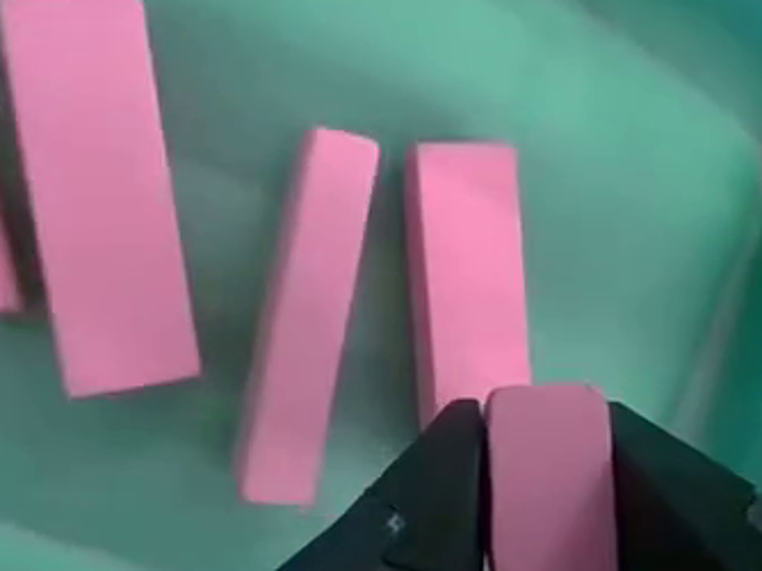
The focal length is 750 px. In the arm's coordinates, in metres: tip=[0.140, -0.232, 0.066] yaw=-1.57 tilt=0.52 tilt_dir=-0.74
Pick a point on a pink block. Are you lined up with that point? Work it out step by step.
Pink block: pixel (546, 492)
Where the gripper would land: (423, 387)
Gap right in the picture ≈ -0.011 m, after correcting for the viewing angle (in raw pixels, the point is right of the landing spot)
Gap up in the picture ≈ -0.005 m
Picture right, in the arm's axes = (cos(yaw), sin(yaw)) = (cos(-1.57), sin(-1.57)) = (0.001, -1.000)
Picture up, in the arm's axes = (-sin(yaw), cos(yaw)) = (1.000, 0.001)
Move = gap right × picture right + gap up × picture up = -0.011 × (0.001, -1.000) + (-0.005) × (1.000, 0.001) = (-0.005, 0.011) m
New position = tip + move = (0.140, -0.232) + (-0.005, 0.011) = (0.135, -0.221) m
Distance to move = √((-0.005)² + 0.011²) = 0.012 m
Lined up (within 0.02 m)? 0.012 < 0.02, so yes
